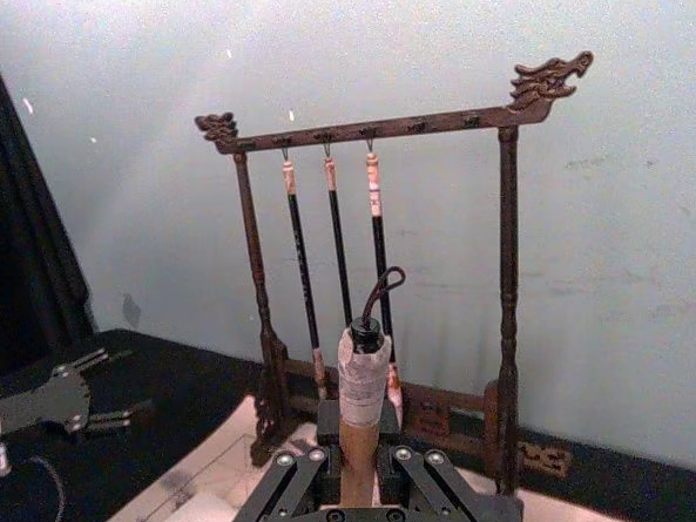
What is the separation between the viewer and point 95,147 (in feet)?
2.548

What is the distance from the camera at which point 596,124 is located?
38.8 cm

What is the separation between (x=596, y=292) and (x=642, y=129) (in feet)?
0.482

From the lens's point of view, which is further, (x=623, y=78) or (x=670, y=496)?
(x=670, y=496)

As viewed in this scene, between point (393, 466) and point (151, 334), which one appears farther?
point (151, 334)

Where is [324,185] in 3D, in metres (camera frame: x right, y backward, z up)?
(-0.028, -0.555, 0.090)

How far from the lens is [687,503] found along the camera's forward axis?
1.312ft

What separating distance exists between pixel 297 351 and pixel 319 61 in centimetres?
39.3

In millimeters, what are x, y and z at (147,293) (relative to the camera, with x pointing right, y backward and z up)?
(-374, -847, -61)

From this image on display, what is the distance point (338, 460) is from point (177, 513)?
0.393m

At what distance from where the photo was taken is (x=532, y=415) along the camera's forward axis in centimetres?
51.1

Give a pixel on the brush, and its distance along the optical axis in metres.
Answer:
[362,378], 0.123 metres

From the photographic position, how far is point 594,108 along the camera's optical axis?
1.261 ft

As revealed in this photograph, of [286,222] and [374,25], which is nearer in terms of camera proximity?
[374,25]

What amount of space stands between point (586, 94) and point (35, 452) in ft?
2.414

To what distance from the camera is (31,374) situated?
0.828 metres

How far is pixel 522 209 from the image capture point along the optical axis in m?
0.442

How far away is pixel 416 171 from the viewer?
1.598 feet
